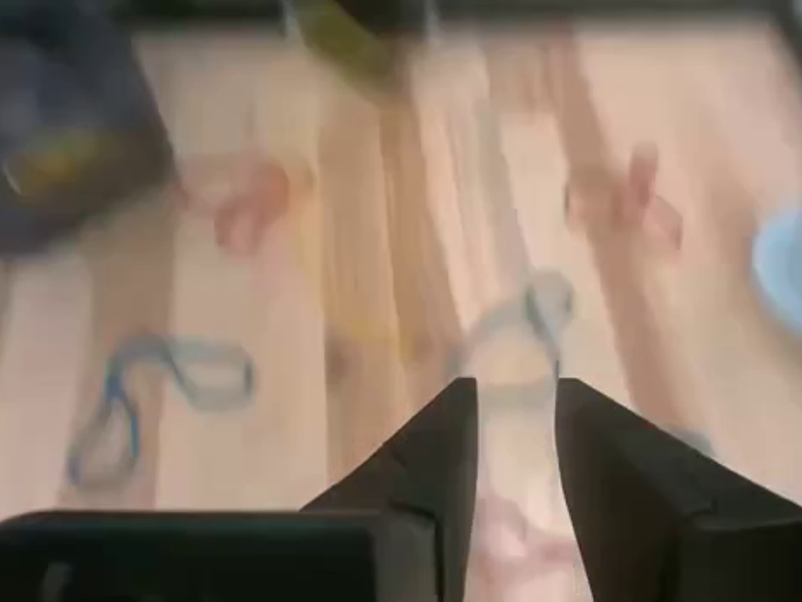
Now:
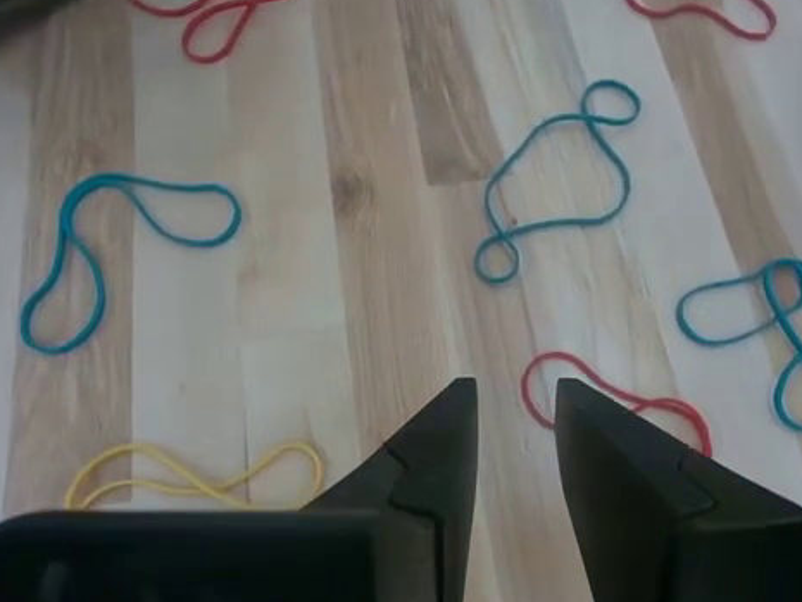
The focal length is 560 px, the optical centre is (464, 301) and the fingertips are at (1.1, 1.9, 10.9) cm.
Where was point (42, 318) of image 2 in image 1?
[85, 453]
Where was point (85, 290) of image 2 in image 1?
[122, 433]
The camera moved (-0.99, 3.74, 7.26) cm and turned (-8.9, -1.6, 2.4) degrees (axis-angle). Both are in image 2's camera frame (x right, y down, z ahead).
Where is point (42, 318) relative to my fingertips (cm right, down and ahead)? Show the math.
Match in image 1: (85, 453)
Lens distortion: small
With the camera's turn undone = (85, 453) rotated by (8.9, 1.6, -2.4) degrees = (123, 375)
Parallax in x = 123 − 42 = 81 px
Pixels from centre = 123 − 464 = -341 px
Depth = (focal length × move right − pixels from centre × move ahead) ÷ parallax = (560 × (-0.99) − (-341) × 7.26) ÷ 81 = (-554.4 − (-2475.66)) ÷ 81 = 1921.26 ÷ 81 = 23.7 cm
Right of the camera ≈ -18.1 cm
Down from the camera ≈ 0.7 cm
Offset = (right, down, depth) − fingertips = (-18.1, 0.7, 23.7) − (1.1, 1.9, 10.9) = (-19.2, -1.2, 12.8) cm
Between the fingers? no
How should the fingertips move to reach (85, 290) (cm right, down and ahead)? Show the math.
Match in image 1: (122, 433)
Lens distortion: small
With the camera's turn undone = (122, 433) rotated by (8.9, 1.6, -2.4) degrees = (155, 356)
Parallax in x = 155 − 85 = 70 px
Pixels from centre = 155 − 464 = -309 px
Depth = (focal length × move right − pixels from centre × move ahead) ÷ parallax = (560 × (-0.99) − (-309) × 7.26) ÷ 70 = (-554.4 − (-2243.34)) ÷ 70 = 1688.94 ÷ 70 = 24.1 cm
Right of the camera ≈ -16.5 cm
Down from the camera ≈ -0.5 cm
Offset = (right, down, depth) − fingertips = (-16.5, -0.5, 24.1) − (1.1, 1.9, 10.9) = (-17.6, -2.4, 13.2) cm
Between the fingers? no
